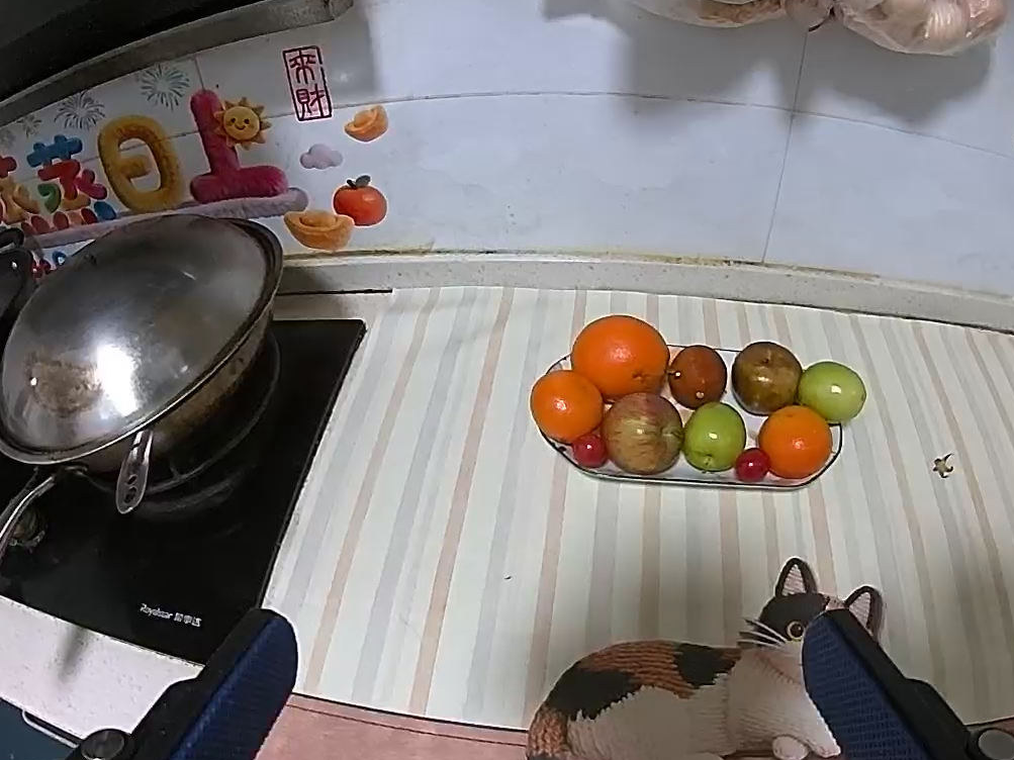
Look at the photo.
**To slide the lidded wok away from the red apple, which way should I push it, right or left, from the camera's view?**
left

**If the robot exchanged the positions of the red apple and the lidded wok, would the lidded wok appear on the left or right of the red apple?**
right

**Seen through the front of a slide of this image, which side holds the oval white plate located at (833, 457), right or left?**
right

